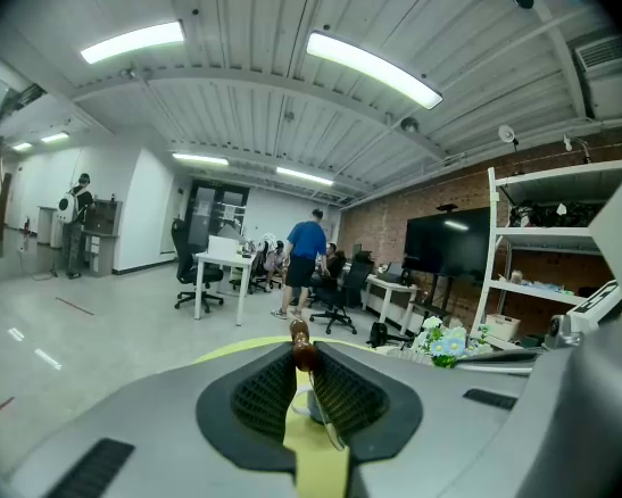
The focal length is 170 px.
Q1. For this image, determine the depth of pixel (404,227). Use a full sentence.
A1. Seen from the camera, pixel (404,227) lies at a depth of 327.9 centimeters.

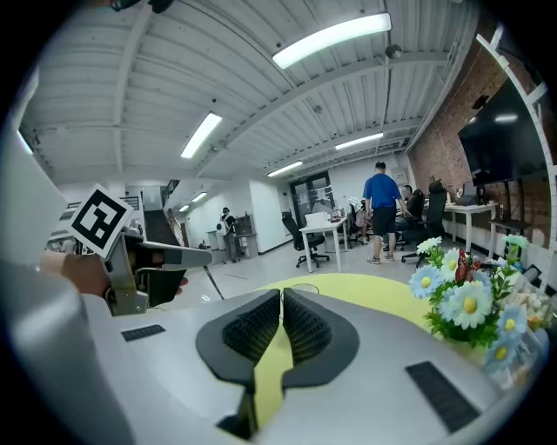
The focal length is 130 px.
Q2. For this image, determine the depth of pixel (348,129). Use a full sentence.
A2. Seen from the camera, pixel (348,129) lies at a depth of 296.7 centimeters.

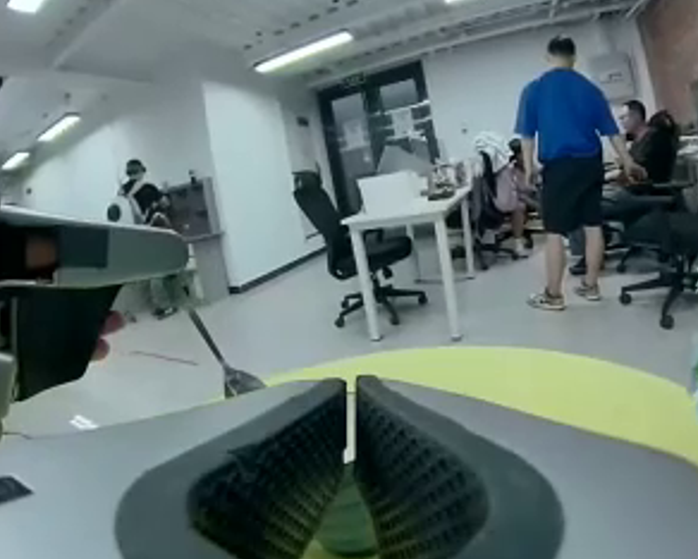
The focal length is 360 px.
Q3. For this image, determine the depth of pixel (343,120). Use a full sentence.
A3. Seen from the camera, pixel (343,120) lies at a depth of 522.2 centimeters.

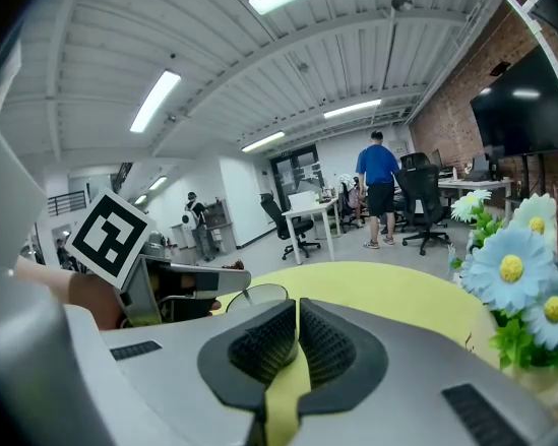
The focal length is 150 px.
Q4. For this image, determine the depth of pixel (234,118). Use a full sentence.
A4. Seen from the camera, pixel (234,118) lies at a depth of 315.9 centimeters.

